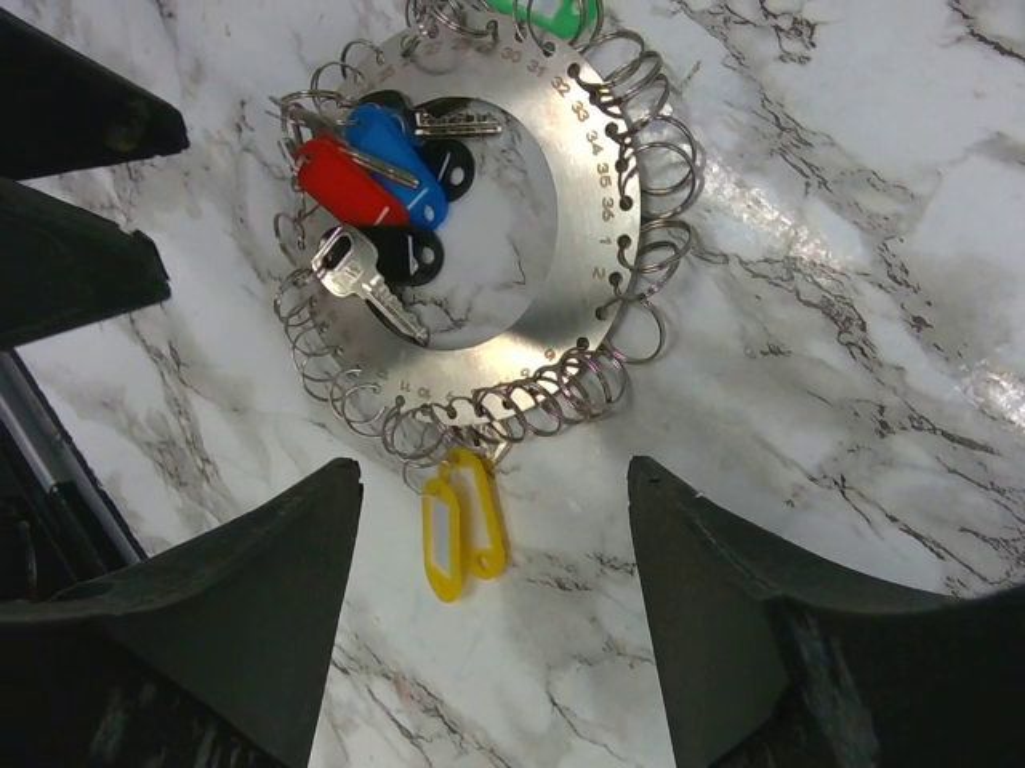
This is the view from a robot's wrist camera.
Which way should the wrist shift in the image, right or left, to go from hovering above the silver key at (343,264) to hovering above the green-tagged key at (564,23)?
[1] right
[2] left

[1] right

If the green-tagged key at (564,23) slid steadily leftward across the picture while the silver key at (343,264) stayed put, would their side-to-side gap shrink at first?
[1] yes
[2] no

[1] yes

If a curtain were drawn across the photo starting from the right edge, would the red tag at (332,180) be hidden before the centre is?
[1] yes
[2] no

[2] no

